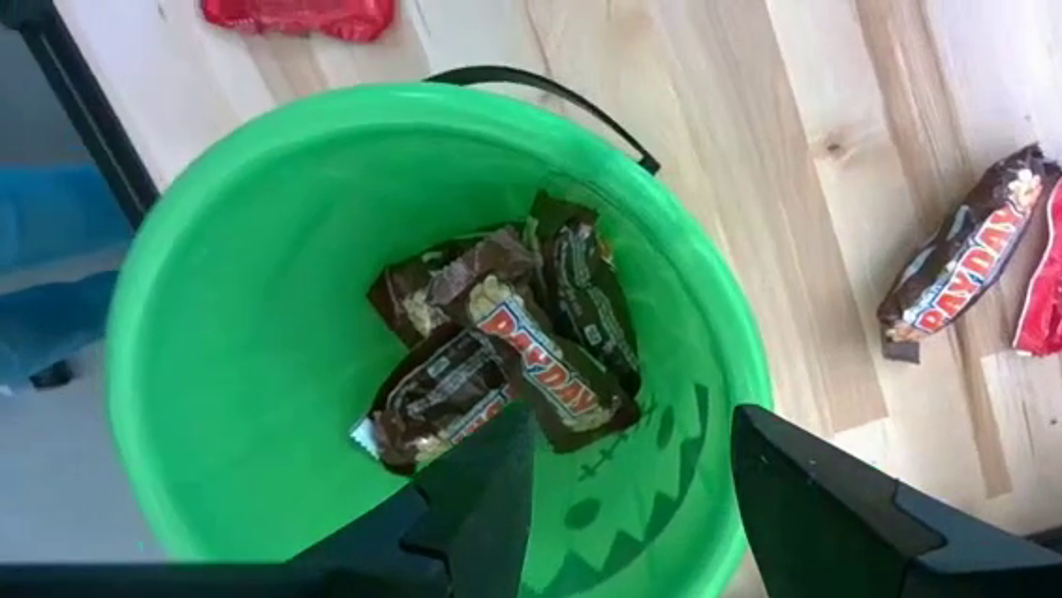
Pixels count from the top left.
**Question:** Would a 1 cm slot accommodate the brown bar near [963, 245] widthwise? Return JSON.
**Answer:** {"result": false}

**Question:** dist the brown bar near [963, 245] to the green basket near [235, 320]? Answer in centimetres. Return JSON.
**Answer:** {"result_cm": 25.4}

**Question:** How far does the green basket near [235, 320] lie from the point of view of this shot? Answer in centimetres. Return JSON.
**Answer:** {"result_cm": 17.8}

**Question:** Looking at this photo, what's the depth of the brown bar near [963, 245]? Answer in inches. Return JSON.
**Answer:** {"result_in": 9.1}

